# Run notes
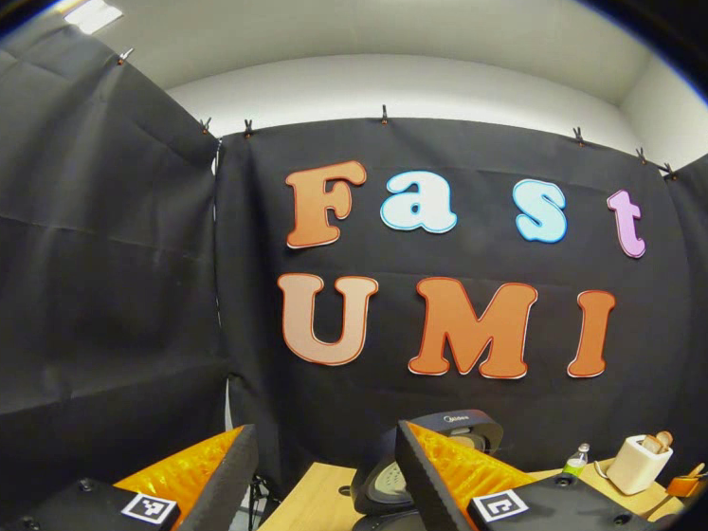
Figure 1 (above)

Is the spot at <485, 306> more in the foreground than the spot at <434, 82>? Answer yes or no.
Yes.

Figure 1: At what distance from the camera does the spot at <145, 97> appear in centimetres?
60.9cm.

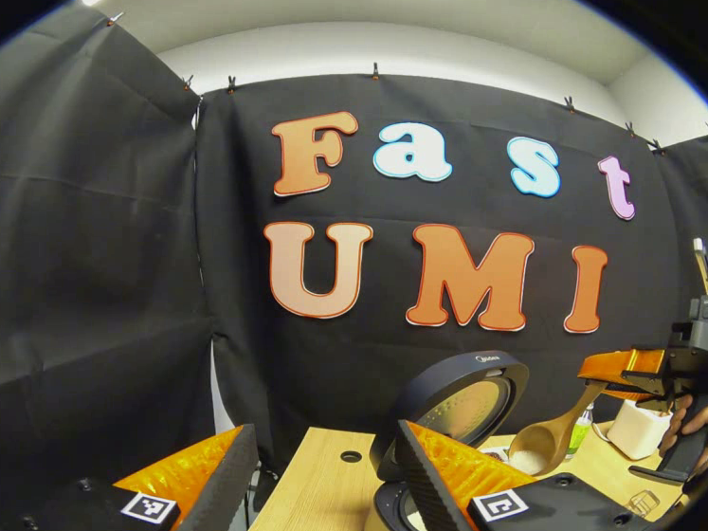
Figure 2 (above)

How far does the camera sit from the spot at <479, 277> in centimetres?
83.1cm.

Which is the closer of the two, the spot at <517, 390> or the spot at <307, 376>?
The spot at <517, 390>.

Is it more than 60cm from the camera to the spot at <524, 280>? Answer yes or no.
Yes.

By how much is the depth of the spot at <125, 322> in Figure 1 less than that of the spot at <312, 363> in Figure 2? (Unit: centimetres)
33.8cm.

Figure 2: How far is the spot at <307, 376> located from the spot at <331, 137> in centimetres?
88.3cm.

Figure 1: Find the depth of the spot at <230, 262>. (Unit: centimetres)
102.5cm.

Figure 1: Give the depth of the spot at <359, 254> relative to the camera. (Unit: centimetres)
94.6cm.

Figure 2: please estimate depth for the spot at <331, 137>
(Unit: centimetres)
90.1cm.

